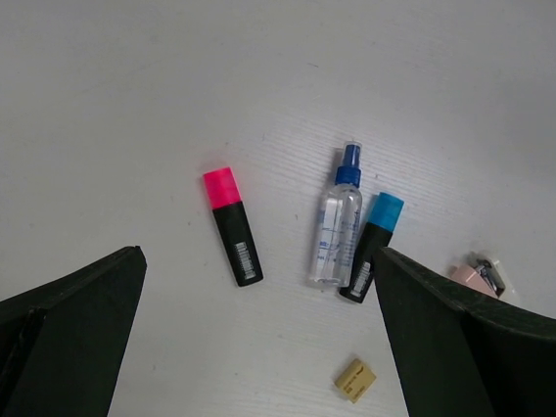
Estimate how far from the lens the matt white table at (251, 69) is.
36.0 cm, roughly.
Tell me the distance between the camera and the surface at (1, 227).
That's 31.3 cm.
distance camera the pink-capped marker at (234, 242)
The depth is 33.3 cm.
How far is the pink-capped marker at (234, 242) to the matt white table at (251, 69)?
They're about 16.2 cm apart.
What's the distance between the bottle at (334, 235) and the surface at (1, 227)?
approx 28.3 cm
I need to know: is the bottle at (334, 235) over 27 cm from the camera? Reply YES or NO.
YES
